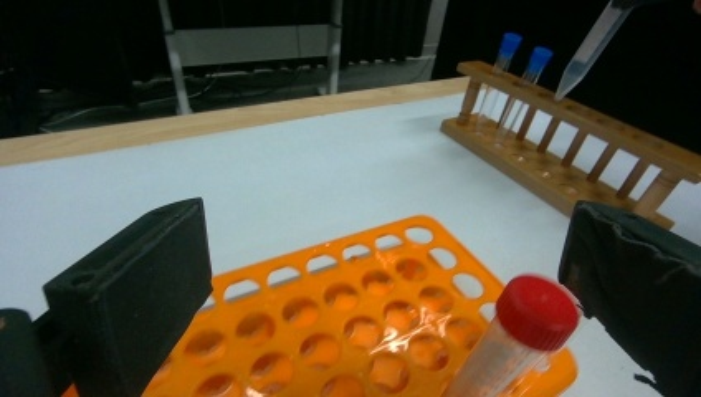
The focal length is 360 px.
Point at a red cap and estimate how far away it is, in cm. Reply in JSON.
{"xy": [536, 310], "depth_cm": 10.0}
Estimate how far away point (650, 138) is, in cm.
29.1
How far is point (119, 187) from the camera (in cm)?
31.1
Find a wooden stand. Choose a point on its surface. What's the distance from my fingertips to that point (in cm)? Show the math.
Where the fingertips would meet: pixel (381, 223), depth ≈ 11.4 cm
Wooden stand: pixel (562, 186), depth ≈ 35.4 cm
Forward = object depth - fingertip depth = 35.4 - 11.4 = 24.0 cm
Right of the fingertips ≈ 20.1 cm
Down from the fingertips ≈ -2.1 cm
Distance = sqrt(forward^2 + right^2 + down^2) = sqrt(24.0^2 + 20.1^2 + (-2.1)^2) = 31.4 cm
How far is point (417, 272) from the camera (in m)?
0.21
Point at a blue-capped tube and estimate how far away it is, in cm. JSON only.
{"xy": [511, 38], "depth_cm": 34.7}
